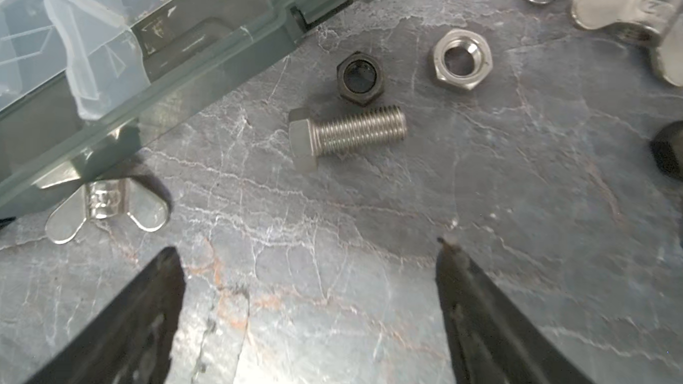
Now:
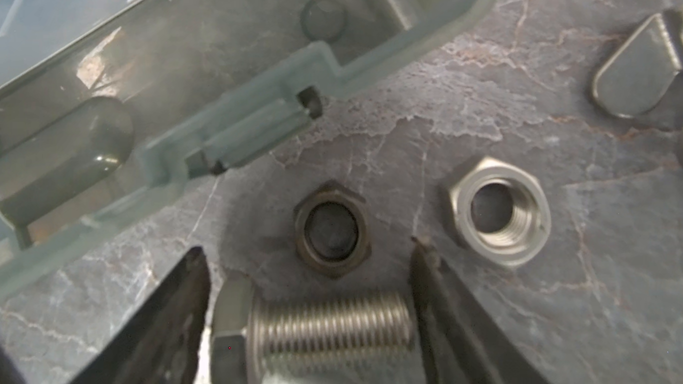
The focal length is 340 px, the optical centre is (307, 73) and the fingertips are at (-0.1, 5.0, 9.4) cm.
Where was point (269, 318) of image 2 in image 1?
[321, 125]
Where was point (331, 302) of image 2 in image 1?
[357, 114]
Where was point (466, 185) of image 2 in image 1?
[441, 43]
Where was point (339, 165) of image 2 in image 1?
[363, 48]
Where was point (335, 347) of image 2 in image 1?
[361, 134]
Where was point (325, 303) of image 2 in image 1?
[353, 115]
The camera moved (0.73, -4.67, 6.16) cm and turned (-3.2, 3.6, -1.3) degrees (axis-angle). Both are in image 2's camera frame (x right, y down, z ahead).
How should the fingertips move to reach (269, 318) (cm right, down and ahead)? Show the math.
Match in image 1: (321, 125)
Lens distortion: small
Corrected for the turn = (321, 125) rotated by (3.2, -3.6, 1.3) degrees = (299, 106)
Parallax in y = 106 - 318 = -212 px
Pixels from centre = 106 - 73 = 33 px
Depth = (focal length * move down - pixels from centre * move ahead) / parallax = (340 * (-4.67) - 33 * 6.16) / (-212) = (-1587.8 - 203.28) / (-212) = -1791.08 / (-212) = 8.4 cm
Right of the camera ≈ -1.0 cm
Down from the camera ≈ 5.7 cm
Offset = (right, down, depth) - fingertips = (-1.0, 5.7, 8.4) - (-0.1, 5.0, 9.4) = (-0.9, 0.7, -1.0) cm
Would the fingertips close on that exact spot? yes
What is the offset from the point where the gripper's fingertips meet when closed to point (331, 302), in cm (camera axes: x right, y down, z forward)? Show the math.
Match in image 1: (357, 114)
Lens distortion: small
Corrected for the turn = (357, 114) rotated by (3.2, -3.6, 1.3) degrees = (334, 95)
Parallax in y = 95 - 302 = -207 px
Pixels from centre = 95 - 73 = 22 px
Depth = (focal length * move down - pixels from centre * move ahead) / parallax = (340 * (-4.67) - 22 * 6.16) / (-207) = (-1587.8 - 135.52) / (-207) = -1723.32 / (-207) = 8.3 cm
Right of the camera ≈ 0.6 cm
Down from the camera ≈ 5.3 cm
Offset = (right, down, depth) - fingertips = (0.6, 5.3, 8.3) - (-0.1, 5.0, 9.4) = (0.7, 0.3, -1.1) cm
Would the fingertips close on that exact spot? yes
